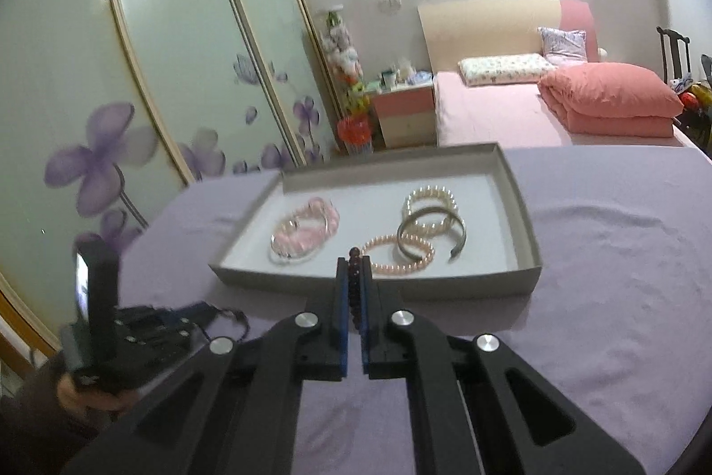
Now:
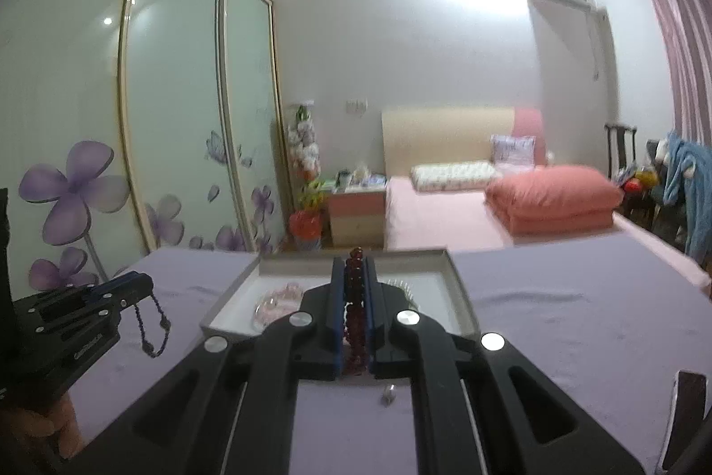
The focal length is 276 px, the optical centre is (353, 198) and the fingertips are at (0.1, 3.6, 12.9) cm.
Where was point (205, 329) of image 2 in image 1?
[217, 270]
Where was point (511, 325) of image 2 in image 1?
[580, 253]
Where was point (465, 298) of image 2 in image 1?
[521, 208]
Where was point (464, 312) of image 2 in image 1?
[521, 228]
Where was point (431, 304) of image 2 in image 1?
[480, 215]
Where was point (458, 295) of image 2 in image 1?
[514, 204]
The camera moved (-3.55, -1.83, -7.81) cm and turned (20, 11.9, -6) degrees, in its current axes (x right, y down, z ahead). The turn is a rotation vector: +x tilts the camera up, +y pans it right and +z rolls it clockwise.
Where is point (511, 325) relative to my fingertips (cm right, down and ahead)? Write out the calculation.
Same point in image 1: (580, 253)
Lens distortion: too large to triangulate
Depth ~ 27.1 cm
Right of the camera ~ 19.4 cm
Down from the camera ~ 15.6 cm
Offset = (right, down, depth) - fingertips = (19.4, 15.6, 27.1) - (0.1, 3.6, 12.9) = (19.3, 12.0, 14.2) cm
If I closed now, would that point be between the fingertips? no
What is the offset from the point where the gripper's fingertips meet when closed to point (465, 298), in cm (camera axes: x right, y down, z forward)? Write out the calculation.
Same point in image 1: (521, 208)
Lens distortion: too large to triangulate
Depth ~ 30.5 cm
Right of the camera ~ 13.8 cm
Down from the camera ~ 12.4 cm
Offset = (right, down, depth) - fingertips = (13.8, 12.4, 30.5) - (0.1, 3.6, 12.9) = (13.7, 8.8, 17.6) cm
If I closed now, would that point be between the fingertips? no
